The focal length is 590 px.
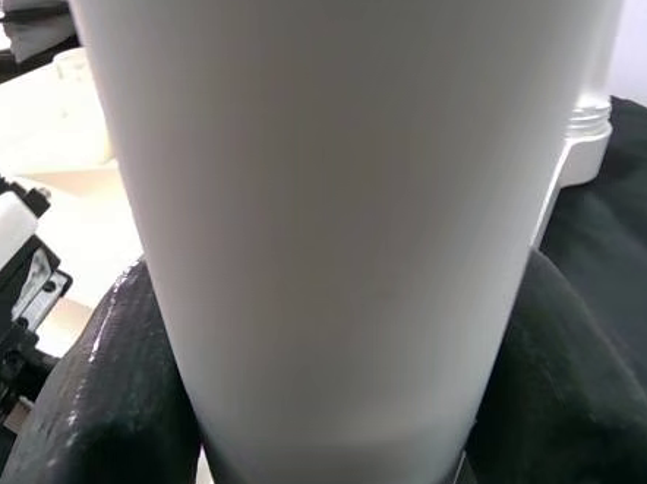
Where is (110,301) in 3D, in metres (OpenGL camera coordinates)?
(-0.025, -0.007, -0.070)

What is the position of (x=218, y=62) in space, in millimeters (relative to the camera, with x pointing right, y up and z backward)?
(-8, 14, -45)

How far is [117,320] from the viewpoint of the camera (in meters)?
0.065

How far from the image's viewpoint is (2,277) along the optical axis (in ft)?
0.586

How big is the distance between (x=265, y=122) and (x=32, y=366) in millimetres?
188

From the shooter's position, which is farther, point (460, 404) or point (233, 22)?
point (460, 404)

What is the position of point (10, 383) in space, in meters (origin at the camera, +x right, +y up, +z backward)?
(-0.104, -0.048, -0.193)

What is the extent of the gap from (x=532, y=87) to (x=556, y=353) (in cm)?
2.8

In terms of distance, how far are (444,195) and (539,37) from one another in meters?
0.015

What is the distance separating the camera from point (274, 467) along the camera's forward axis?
63 millimetres

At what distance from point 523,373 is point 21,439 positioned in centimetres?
5.0

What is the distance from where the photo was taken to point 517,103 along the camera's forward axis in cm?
5.0

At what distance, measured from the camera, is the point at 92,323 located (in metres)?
0.067

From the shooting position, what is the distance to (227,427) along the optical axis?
0.062 metres

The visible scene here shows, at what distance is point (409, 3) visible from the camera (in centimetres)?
4.2

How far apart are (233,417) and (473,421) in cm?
2.7

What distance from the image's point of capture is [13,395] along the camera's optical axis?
196mm

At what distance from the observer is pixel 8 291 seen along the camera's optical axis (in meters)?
0.182

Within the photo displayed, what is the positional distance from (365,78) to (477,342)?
0.094ft
